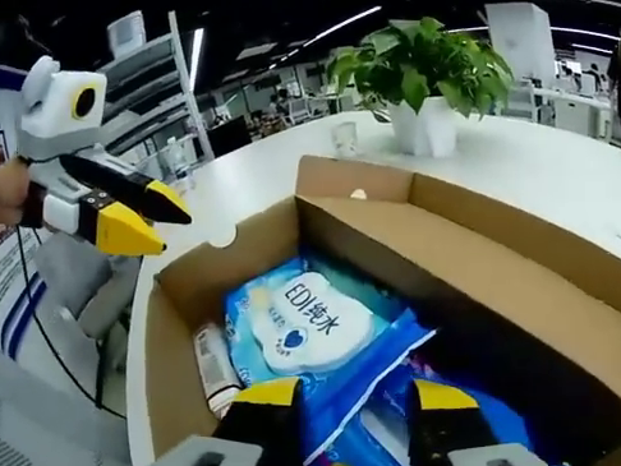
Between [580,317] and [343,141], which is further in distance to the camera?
[343,141]

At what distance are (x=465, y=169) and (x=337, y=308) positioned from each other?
39.6cm

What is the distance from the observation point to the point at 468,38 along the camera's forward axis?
1.173 ft

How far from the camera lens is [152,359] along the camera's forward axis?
0.131 m

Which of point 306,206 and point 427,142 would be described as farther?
point 427,142

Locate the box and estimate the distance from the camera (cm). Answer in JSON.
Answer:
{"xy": [510, 271], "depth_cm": 13.9}

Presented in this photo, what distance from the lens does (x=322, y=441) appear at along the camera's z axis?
94 mm

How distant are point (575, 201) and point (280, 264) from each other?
1.370 feet

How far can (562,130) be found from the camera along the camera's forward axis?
53.9cm

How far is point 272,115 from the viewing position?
18.313ft

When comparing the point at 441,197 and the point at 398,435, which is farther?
the point at 441,197

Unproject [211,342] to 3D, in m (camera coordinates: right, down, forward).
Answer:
(-0.087, 0.090, 0.205)

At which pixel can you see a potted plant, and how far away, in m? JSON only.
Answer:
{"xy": [427, 67], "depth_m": 0.383}

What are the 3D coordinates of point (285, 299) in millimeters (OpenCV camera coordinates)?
(-21, 53, 212)

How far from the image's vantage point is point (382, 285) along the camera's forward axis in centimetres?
16.0

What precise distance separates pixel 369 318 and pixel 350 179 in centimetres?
16.5

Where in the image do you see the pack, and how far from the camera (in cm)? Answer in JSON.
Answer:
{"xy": [306, 322], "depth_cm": 17.4}

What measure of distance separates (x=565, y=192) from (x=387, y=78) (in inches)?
14.54

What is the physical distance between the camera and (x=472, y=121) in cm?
75.1

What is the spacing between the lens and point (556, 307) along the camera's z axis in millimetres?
95

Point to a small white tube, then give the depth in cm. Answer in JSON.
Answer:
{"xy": [216, 367], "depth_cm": 18.0}
